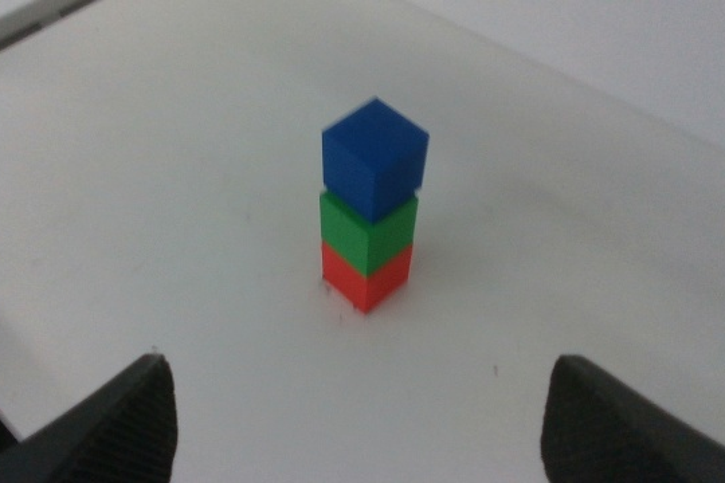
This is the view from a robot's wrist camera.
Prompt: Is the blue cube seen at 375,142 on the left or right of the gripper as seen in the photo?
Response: Right

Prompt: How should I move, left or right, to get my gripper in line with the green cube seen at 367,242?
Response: Right

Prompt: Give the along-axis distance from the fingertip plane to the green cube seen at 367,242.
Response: 10.8 in

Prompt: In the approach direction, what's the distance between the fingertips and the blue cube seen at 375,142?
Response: 10.5 in

